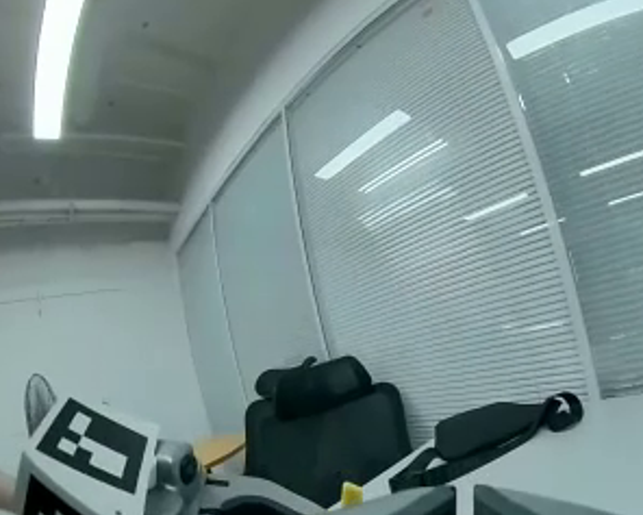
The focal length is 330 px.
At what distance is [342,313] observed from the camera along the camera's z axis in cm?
138.0

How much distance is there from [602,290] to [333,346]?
1.092 metres

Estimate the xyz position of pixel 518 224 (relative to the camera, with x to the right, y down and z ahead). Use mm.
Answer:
(518, -111, 793)

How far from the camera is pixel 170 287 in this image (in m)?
3.344

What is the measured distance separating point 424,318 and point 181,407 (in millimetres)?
2739

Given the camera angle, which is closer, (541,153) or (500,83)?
(541,153)

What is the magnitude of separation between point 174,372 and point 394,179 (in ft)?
9.094

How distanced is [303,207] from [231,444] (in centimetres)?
119.6

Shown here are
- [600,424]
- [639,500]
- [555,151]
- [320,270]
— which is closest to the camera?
[639,500]

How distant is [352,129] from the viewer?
1.380 m

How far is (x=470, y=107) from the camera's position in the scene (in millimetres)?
944

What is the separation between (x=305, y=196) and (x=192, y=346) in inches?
84.77

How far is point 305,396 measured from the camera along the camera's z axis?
112.1cm

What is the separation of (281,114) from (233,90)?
2.773 ft

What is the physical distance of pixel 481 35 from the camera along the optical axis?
3.056 feet

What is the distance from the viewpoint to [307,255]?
5.173ft

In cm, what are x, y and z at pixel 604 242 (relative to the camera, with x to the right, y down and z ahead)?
(66.9, -7.3, 60.5)

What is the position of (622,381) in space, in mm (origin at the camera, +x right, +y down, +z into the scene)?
(711, 285, 524)

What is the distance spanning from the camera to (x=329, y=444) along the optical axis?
1.057 meters

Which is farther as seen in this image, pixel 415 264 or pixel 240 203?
pixel 240 203

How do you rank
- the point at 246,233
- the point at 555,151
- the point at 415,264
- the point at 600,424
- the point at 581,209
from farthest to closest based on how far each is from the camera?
1. the point at 246,233
2. the point at 415,264
3. the point at 555,151
4. the point at 581,209
5. the point at 600,424

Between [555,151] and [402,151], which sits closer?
[555,151]

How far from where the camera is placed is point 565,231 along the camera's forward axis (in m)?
0.692
